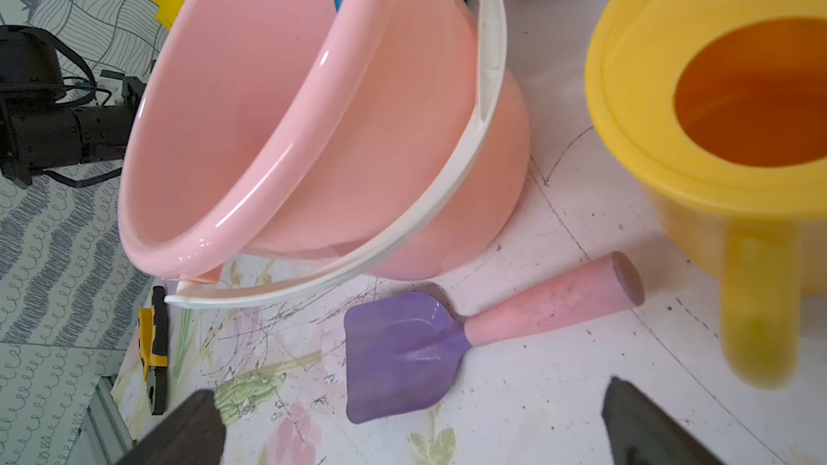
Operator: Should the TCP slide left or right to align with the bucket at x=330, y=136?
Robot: left
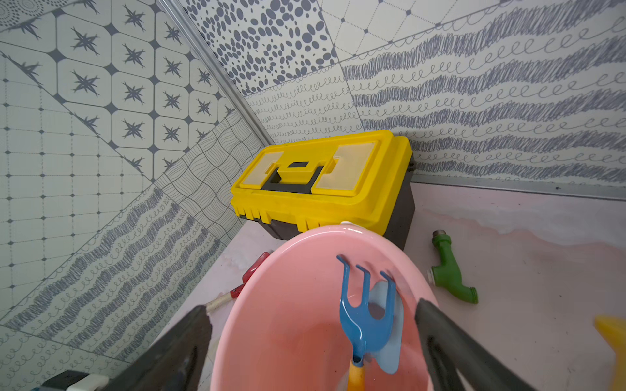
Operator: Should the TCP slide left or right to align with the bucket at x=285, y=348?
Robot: left
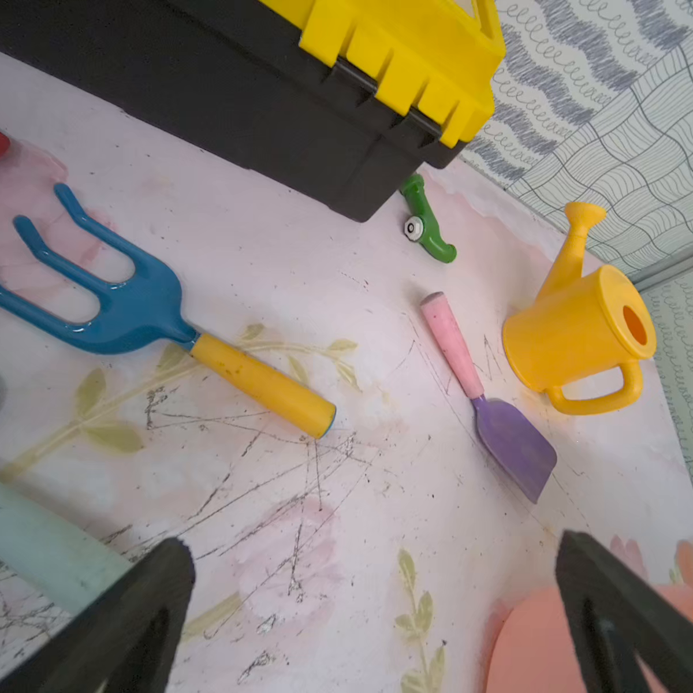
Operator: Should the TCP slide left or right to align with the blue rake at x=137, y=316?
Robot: left
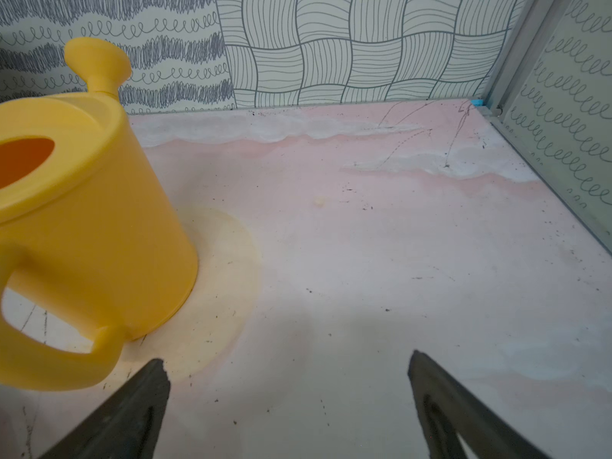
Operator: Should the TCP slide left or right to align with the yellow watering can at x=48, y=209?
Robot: left
